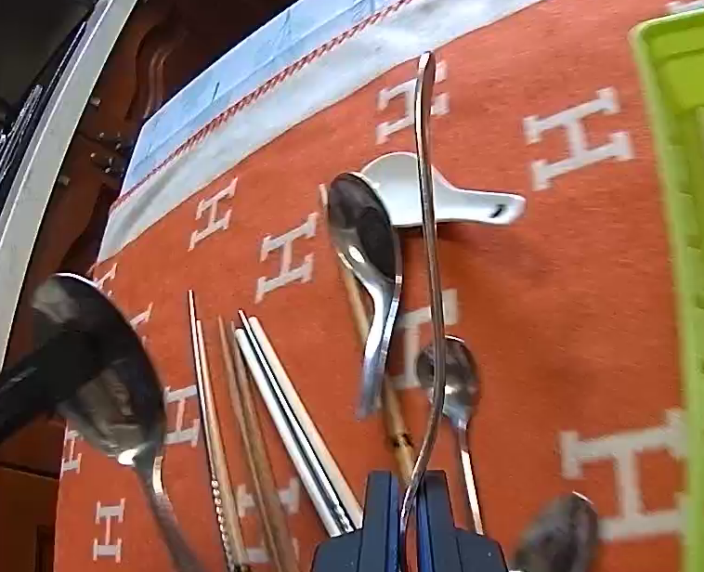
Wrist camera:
Need to know the nearer one: point (540, 295) or point (304, 172).
point (540, 295)
Need to know the nearer one: point (272, 117) or point (329, 562).
point (329, 562)
Need to know the nearer one: point (117, 414) or point (182, 405).
point (117, 414)
Say the depth of point (169, 293). I need it in meters. Leave out the unit.
0.409
Roughly how far is point (117, 414) from point (540, 295) in the actual scene (meters)? Leave out the unit.
0.164
Give an estimate of the distance between point (182, 405) and point (169, 293). I need it in meters. Leave out the unit.
0.098
Determine the distance from point (272, 117) to point (329, 562). I need it in meters. Leave out the unit.
0.372
